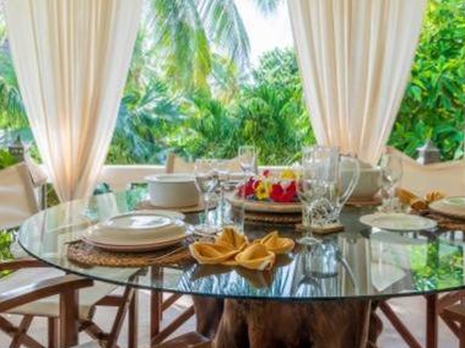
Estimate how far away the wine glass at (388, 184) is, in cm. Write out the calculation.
Opposite edges: (391, 151), (388, 211)
True span ≈ 21.1 cm
Span in pixels = sqrt((391 - 388)^2 + (211 - 151)^2) = 60 px
Focal length ≈ 570 px
Distance = focal length * true span / span in pixels = 570 * 21.1 / 60 = 200.4 cm
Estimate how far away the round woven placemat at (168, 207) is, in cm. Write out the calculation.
Opposite edges: (135, 206), (203, 209)
True span ≈ 24.0 cm
Span in pixels = sqrt((203 - 135)^2 + (209 - 206)^2) = 68 px
Distance = focal length * true span / span in pixels = 570 * 24.0 / 68 = 201.2 cm
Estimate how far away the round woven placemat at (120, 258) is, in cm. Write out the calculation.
Opposite edges: (66, 253), (192, 257)
True span ≈ 30.8 cm
Span in pixels = sqrt((192 - 66)^2 + (257 - 253)^2) = 126 px
Distance = focal length * true span / span in pixels = 570 * 30.8 / 126 = 139.3 cm
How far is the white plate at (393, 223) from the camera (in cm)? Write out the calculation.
Opposite edges: (361, 222), (436, 222)
True span ≈ 22.8 cm
Span in pixels = 436 - 361 = 75 px
Distance = focal length * true span / span in pixels = 570 * 22.8 / 75 = 173.3 cm
